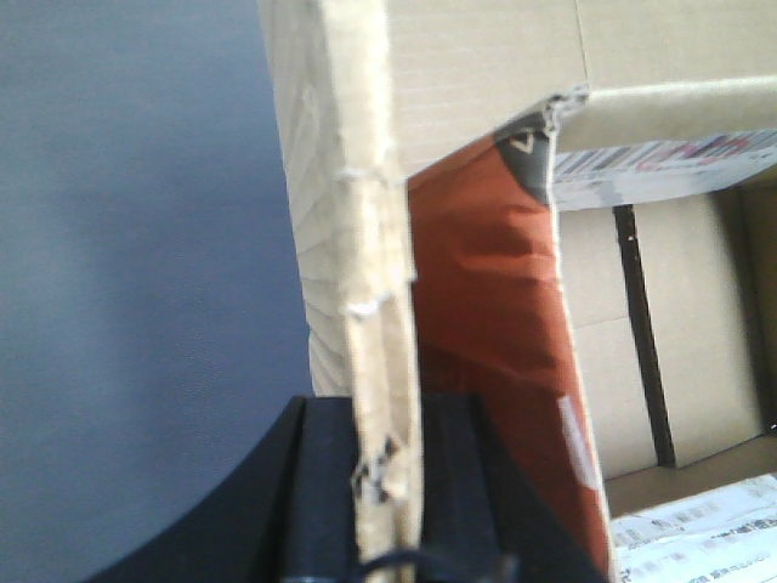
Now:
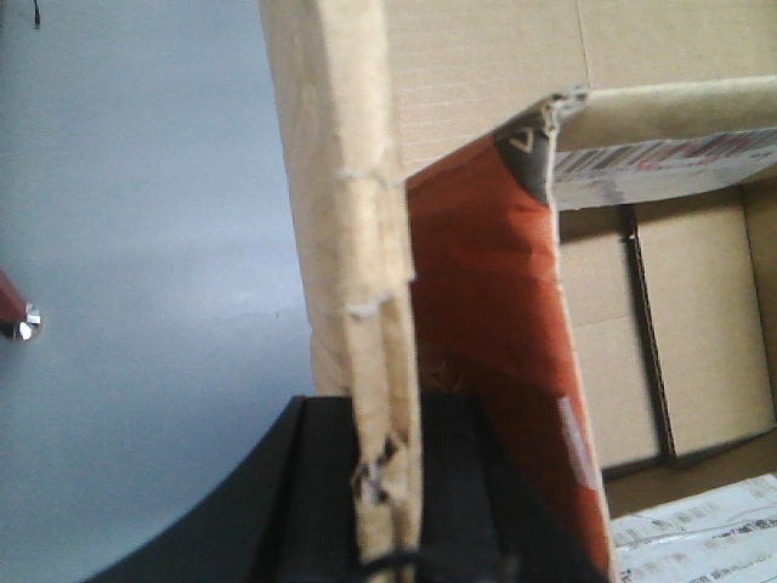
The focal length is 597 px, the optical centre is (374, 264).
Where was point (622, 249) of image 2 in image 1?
[621, 249]
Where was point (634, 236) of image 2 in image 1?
[633, 237]
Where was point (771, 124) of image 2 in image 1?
[764, 125]
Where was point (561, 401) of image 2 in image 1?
moved
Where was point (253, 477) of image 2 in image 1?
on the gripper
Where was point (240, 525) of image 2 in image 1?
on the gripper
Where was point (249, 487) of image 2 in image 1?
on the gripper
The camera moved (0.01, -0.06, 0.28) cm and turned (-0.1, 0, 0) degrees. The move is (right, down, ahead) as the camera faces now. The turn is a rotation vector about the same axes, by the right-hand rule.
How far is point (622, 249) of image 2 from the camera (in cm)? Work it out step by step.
In image 1: (621, 249)
Lens distortion: small
Without the rotation = (621, 249) rotated by (0.1, 0, 0) degrees = (621, 248)
Shift in x = 621 − 622 = -1 px, too small to triangulate
Estimated depth ≈ 29.9 cm
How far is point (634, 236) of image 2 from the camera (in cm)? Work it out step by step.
In image 1: (633, 237)
Lens distortion: small
Without the rotation = (633, 237) rotated by (0.1, 0, 0) degrees = (633, 236)
Shift in x = 633 − 634 = -1 px, too small to triangulate
Estimated depth ≈ 29.8 cm
